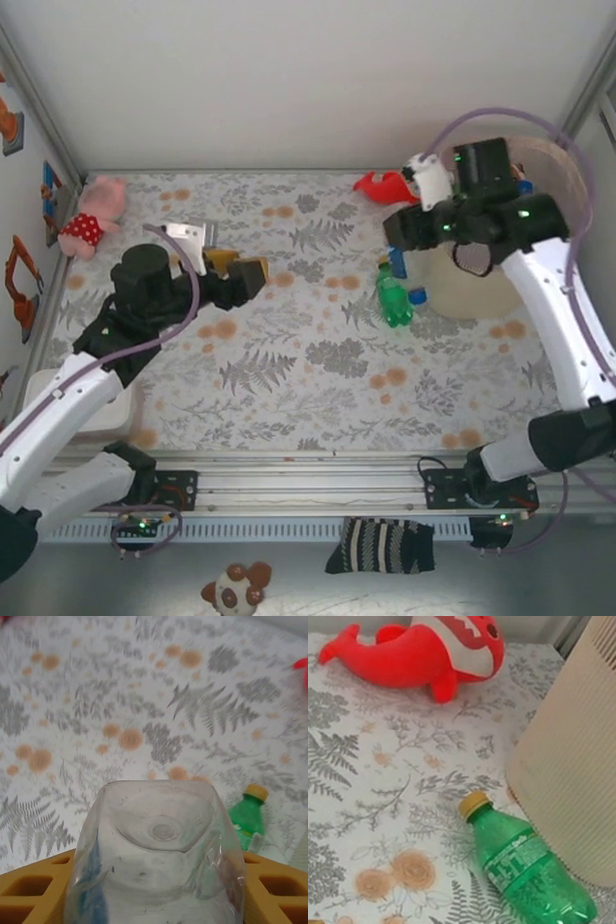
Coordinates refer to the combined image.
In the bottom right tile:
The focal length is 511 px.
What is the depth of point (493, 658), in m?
0.636
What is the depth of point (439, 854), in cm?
47.6
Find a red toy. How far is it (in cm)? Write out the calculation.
Location: (417, 643)
Opposite edges: (359, 677), (500, 629)
Apparent size = √((500 - 359)² + (677 - 629)²) = 149 px
True size ≈ 18.5 cm
Distance from the camera = focal length · true size / apparent size = 511 · 18.5 / 149 = 63.4 cm
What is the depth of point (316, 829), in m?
0.430
